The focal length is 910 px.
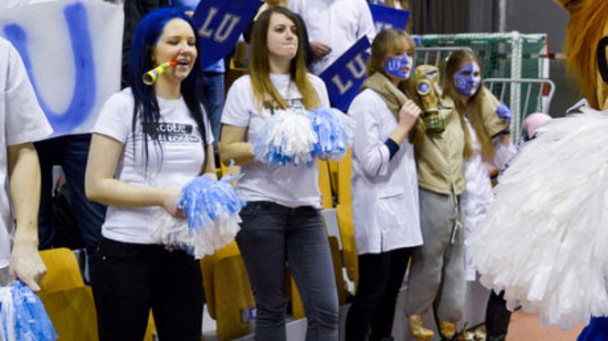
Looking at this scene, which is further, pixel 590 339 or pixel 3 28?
pixel 3 28

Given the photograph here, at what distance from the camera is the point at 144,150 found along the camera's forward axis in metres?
2.86

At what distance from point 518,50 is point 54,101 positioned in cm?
476

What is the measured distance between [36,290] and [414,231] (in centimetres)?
200

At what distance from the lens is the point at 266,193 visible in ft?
10.8

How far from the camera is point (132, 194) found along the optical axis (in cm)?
276

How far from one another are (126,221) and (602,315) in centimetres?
172

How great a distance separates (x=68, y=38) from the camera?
3.55 metres

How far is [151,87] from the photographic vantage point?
2926mm

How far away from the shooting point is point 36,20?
3515 mm

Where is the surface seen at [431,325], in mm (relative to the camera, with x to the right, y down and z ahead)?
(681, 829, 4835)

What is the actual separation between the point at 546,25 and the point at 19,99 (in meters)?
15.9

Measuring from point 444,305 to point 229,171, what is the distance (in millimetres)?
1648

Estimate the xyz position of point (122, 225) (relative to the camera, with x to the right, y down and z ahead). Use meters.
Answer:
(-0.56, 0.17, 2.82)

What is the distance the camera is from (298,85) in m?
3.48

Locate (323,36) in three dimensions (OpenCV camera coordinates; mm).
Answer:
(124, -861, 5879)

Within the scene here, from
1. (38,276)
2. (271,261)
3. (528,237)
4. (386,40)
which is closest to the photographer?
(528,237)

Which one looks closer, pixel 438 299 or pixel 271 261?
pixel 271 261

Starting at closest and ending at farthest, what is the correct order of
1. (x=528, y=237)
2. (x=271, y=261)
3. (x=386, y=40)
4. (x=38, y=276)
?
(x=528, y=237) < (x=38, y=276) < (x=271, y=261) < (x=386, y=40)

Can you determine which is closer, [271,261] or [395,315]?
[271,261]

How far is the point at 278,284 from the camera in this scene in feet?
11.1

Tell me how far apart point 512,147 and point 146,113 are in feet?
7.64

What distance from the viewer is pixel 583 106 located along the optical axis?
1.66 meters
